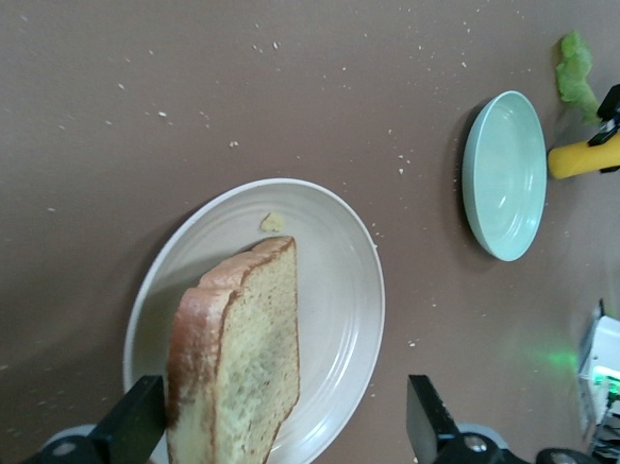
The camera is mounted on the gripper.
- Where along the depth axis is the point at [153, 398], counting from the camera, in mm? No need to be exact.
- 142 millimeters.
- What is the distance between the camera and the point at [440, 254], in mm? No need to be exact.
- 434 millimeters.
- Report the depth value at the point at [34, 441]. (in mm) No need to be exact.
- 201 millimeters.
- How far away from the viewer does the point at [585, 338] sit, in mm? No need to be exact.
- 811 millimeters.
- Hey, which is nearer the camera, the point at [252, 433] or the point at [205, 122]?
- The point at [252, 433].
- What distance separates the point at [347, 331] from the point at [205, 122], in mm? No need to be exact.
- 192 millimeters.
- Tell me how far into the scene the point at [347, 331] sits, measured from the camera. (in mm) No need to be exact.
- 332 millimeters.
